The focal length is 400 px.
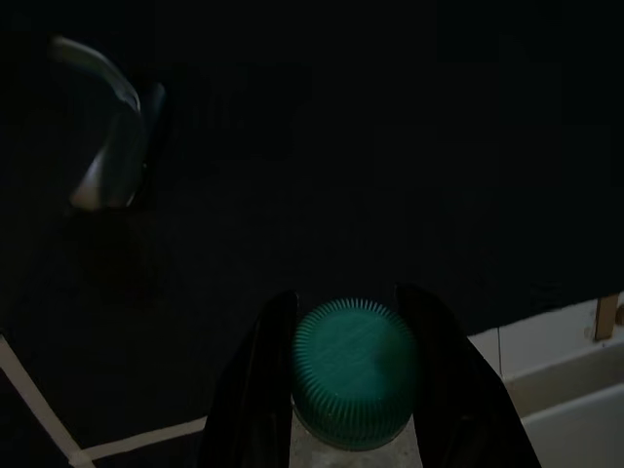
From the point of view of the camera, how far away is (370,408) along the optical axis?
0.07m

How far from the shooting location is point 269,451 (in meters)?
0.07

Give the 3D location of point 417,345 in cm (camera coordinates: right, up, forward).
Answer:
(2.2, -2.5, 8.4)

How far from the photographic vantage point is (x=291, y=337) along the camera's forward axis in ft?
0.28

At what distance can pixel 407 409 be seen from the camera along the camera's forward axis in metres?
0.08

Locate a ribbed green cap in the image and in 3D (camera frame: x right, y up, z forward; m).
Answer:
(356,370), at (0.008, -0.029, 0.079)

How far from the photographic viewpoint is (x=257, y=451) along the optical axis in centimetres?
6.4

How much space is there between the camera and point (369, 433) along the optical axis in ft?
0.24

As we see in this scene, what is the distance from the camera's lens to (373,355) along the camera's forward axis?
0.08 metres

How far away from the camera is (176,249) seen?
1.805 ft

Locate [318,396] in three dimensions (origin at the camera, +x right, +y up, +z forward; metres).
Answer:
(0.000, -0.032, 0.076)
